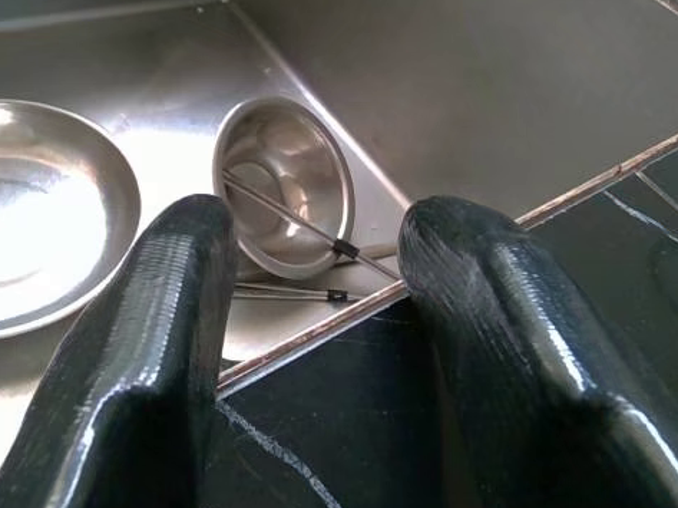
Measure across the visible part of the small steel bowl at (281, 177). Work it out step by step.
Physical size: about 12.8 cm
Edges: (247, 101), (323, 270)
Apparent size = sqrt((323 - 247)^2 + (270 - 101)^2) = 185 px
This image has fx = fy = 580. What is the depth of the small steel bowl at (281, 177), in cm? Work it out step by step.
Distance from the camera = focal length * physical size / apparent size = 580 * 12.8 / 185 = 40.1 cm
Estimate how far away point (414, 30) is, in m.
0.414
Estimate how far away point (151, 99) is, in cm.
47.8
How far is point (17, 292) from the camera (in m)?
0.350
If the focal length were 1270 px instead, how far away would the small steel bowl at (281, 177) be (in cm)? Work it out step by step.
Distance from the camera = focal length * physical size / apparent size = 1270 * 12.8 / 185 = 87.9 cm
